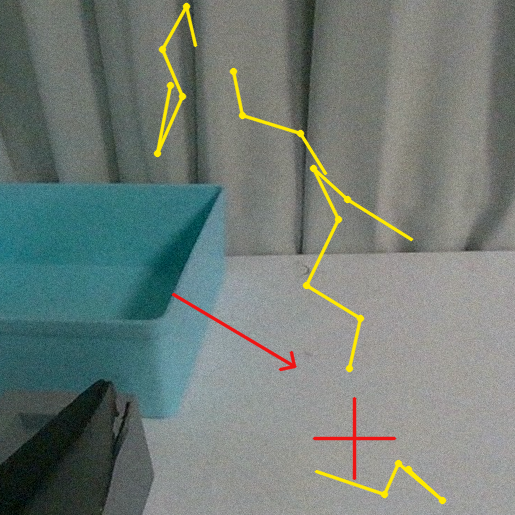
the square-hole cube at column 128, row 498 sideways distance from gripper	Left 10.0 centimetres
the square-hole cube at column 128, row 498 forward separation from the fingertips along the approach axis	15.1 centimetres
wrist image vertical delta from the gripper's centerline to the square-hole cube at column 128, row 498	Down 23.6 centimetres
